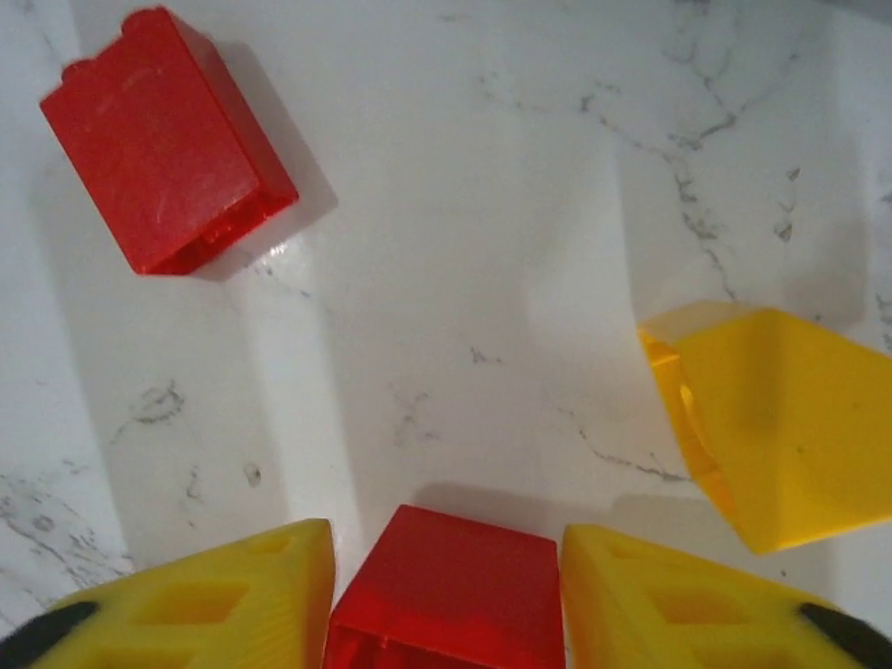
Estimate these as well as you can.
Planning a pinch grasp: is the red lego at (159, 133) narrower than the 0.02 m finger gap?
nope
From this vantage point, how far off is the red lego at (159, 133)?
0.099 m
Please estimate how far the red lego at (159, 133) lies from the yellow bin at (778, 407).
0.110 m
How far into the scene is the yellow bin at (778, 407), counting from the camera?
0.071 m
